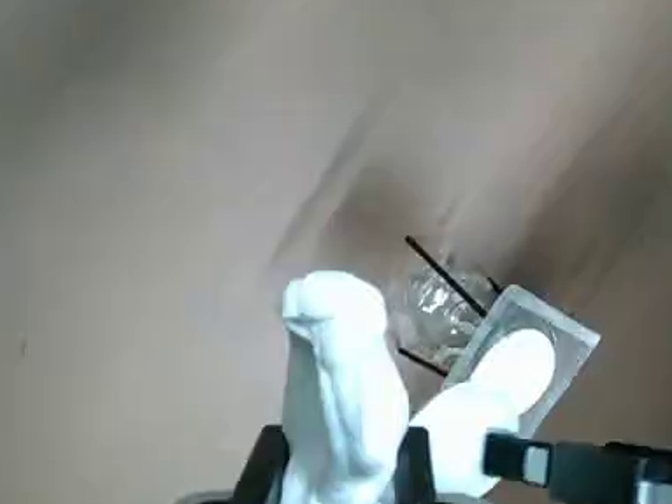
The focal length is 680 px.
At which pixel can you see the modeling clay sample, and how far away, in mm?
[336, 411], 136 mm

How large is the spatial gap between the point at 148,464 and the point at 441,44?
0.40 metres

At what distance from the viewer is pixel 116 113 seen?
0.44 m

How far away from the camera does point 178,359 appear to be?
51.9 centimetres

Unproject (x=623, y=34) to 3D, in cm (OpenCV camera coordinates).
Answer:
(25.4, -19.2, 58.0)

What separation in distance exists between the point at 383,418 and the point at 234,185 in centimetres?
36.8

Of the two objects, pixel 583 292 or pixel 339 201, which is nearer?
pixel 339 201

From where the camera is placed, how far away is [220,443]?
22.22 inches

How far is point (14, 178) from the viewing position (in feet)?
1.40

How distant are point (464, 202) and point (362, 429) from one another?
45.9cm

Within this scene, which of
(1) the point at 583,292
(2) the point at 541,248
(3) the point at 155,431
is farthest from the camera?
(1) the point at 583,292

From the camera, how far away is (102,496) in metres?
0.54

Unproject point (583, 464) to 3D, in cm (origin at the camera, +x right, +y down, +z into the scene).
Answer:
(12.4, 10.6, 33.2)

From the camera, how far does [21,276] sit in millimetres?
450

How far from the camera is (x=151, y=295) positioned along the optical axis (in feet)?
1.61

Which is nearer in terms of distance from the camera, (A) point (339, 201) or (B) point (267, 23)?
(B) point (267, 23)

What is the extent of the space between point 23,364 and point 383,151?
0.29 m

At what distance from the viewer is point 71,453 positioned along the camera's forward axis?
513 millimetres
